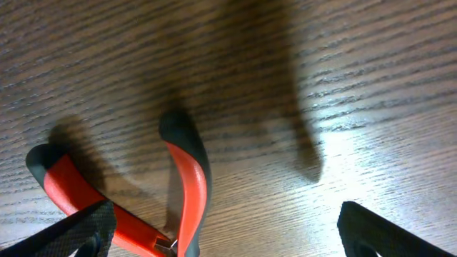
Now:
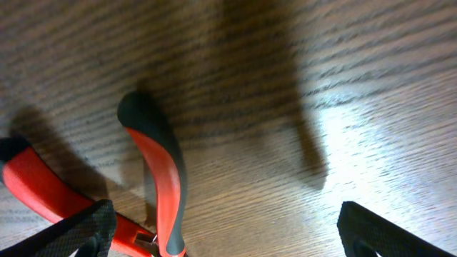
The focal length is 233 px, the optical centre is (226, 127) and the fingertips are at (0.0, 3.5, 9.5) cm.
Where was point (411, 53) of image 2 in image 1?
[421, 87]
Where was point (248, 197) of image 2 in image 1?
[263, 208]
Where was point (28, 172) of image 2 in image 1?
[64, 177]
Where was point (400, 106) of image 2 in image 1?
[408, 132]
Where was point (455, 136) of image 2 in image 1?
[454, 161]
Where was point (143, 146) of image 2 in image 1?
[177, 158]
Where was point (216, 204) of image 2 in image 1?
[233, 213]
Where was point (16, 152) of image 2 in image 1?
[56, 158]
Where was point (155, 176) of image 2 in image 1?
[184, 186]
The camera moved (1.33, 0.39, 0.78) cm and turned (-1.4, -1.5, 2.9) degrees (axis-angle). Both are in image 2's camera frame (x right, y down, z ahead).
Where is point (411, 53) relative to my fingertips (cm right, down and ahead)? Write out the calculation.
In image 1: (421, 87)
Lens distortion: small
Without the rotation = (421, 87) rotated by (1.4, 1.5, -2.9) degrees = (430, 70)
Parallax in x = 430 - 411 = 19 px
Pixels from centre = 430 - 226 = 204 px
Depth = (focal length × move right - pixels from centre × move ahead) / parallax = (233 × 1.33 - 204 × 0.78) / 19 = (309.89 - 159.12) / 19 = 150.77 / 19 = 7.9 cm
Right of the camera = (x - centre x) × depth / focal length = (411 - 226) × 7.9 / 233 = 6.3 cm
Down from the camera = (y - centre y) × depth / focal length = (53 - 127) × 7.9 / 233 = -2.5 cm
From the fingertips = (right, down, depth) - fingertips = (6.3, -2.5, 7.9) - (0.0, 3.5, 9.5) = (6.3, -6.0, -1.6) cm
Is that point where the fingertips would close? no
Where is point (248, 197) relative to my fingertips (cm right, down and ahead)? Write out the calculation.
In image 1: (263, 208)
Lens distortion: small
Without the rotation = (263, 208) rotated by (1.4, 1.5, -2.9) degrees = (273, 200)
Parallax in x = 273 - 248 = 25 px
Pixels from centre = 273 - 226 = 47 px
Depth = (focal length × move right - pixels from centre × move ahead) / parallax = (233 × 1.33 - 47 × 0.78) / 25 = (309.89 - 36.66) / 25 = 273.23 / 25 = 10.9 cm
Right of the camera = (x - centre x) × depth / focal length = (248 - 226) × 10.9 / 233 = 1.0 cm
Down from the camera = (y - centre y) × depth / focal length = (197 - 127) × 10.9 / 233 = 3.3 cm
From the fingertips = (right, down, depth) - fingertips = (1.0, 3.3, 10.9) - (0.0, 3.5, 9.5) = (1.0, -0.2, 1.4) cm
Is that point where the fingertips would close? maybe
